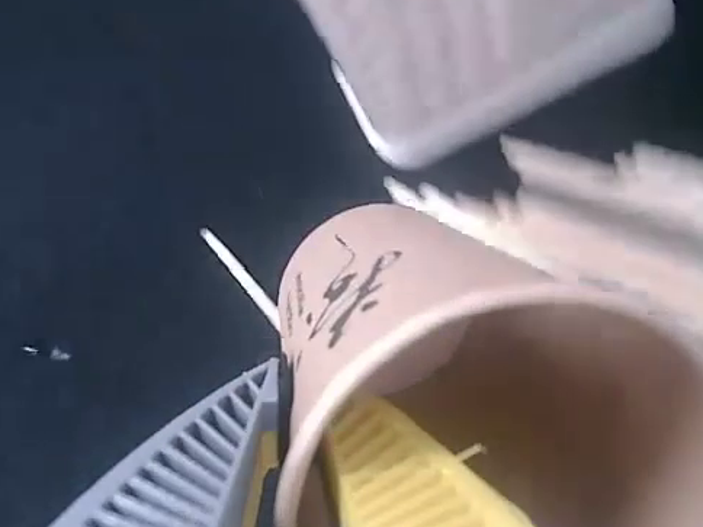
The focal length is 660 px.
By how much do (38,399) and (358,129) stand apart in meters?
0.216

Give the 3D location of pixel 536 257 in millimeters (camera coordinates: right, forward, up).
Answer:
(81, 289, 2)

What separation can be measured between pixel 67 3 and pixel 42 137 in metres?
0.100

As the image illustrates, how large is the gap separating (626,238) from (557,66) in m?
0.088

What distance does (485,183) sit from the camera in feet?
1.011

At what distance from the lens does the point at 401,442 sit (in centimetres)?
10.4

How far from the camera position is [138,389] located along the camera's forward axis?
32.3 centimetres

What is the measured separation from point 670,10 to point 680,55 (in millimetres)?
22

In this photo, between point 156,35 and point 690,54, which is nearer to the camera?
point 690,54

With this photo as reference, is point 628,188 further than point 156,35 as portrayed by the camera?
No

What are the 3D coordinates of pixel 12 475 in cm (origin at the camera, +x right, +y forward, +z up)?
(-17.1, 33.2, -10.7)

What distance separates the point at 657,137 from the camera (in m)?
0.293

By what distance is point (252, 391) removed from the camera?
0.397 feet

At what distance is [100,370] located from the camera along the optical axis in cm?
33.7

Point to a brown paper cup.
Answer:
(485, 423)

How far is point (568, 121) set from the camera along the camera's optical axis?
1.009 feet

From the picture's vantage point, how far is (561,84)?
31.3 cm

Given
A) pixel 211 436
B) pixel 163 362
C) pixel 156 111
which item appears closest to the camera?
pixel 211 436
